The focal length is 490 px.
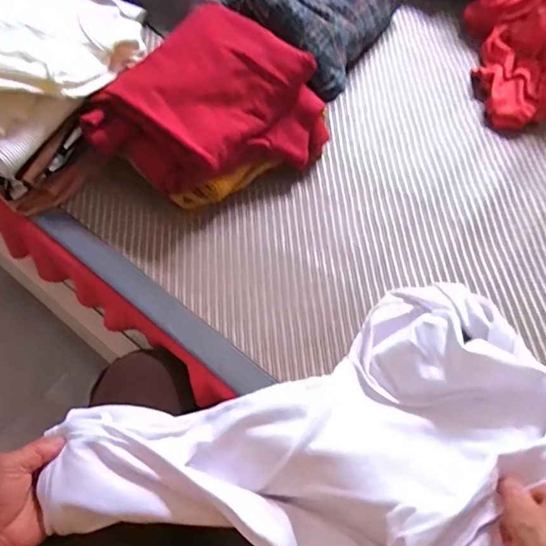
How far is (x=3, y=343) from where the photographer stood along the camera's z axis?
945 millimetres

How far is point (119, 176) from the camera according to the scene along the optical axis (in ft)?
2.093

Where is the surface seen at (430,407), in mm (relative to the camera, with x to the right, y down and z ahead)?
(156, 136, 502)

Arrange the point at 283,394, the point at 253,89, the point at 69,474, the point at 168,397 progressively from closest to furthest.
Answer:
the point at 69,474
the point at 283,394
the point at 168,397
the point at 253,89

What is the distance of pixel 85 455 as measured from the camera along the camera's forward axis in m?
0.429

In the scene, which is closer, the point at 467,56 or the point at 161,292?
the point at 161,292

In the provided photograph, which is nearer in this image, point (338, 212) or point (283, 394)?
point (283, 394)

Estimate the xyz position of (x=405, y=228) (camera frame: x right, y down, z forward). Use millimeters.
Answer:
(166, -55, 647)

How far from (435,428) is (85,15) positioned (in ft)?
2.045

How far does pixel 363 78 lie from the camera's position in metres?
0.783

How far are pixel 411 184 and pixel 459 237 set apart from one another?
0.100 metres

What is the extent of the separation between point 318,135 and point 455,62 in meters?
0.293

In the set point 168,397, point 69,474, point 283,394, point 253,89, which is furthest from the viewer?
point 253,89

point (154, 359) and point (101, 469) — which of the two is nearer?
point (101, 469)

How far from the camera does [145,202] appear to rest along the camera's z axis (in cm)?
63.6

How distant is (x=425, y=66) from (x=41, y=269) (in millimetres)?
653

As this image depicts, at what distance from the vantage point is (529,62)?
747mm

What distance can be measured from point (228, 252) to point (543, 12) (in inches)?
21.70

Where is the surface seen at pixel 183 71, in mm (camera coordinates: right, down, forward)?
(-110, -244, 603)

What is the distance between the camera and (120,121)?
583 millimetres

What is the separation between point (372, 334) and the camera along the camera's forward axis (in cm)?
53.2

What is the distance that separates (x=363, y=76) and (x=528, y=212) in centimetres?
31.3

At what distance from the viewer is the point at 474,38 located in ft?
2.693
